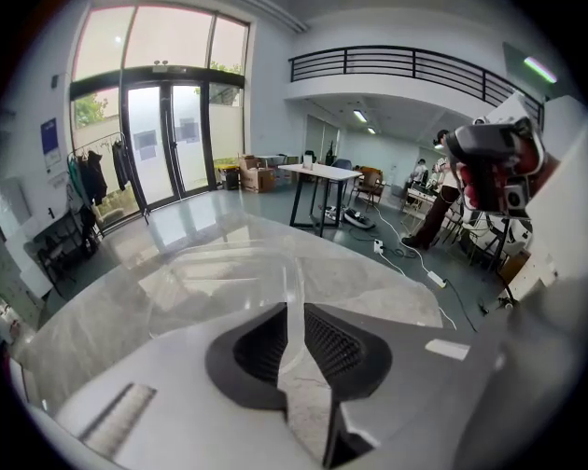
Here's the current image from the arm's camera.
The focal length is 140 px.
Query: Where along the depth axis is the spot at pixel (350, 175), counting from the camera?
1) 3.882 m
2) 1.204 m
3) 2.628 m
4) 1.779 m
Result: 2
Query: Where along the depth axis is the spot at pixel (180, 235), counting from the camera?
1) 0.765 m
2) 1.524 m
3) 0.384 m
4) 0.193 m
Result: 2
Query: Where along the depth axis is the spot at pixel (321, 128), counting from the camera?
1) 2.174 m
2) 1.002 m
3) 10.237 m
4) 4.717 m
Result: 4
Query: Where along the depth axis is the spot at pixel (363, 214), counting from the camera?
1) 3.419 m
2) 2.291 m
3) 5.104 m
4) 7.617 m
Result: 2
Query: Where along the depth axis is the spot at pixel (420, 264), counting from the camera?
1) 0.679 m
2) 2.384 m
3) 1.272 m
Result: 3
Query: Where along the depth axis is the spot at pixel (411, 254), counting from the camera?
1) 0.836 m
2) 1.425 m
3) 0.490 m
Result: 2
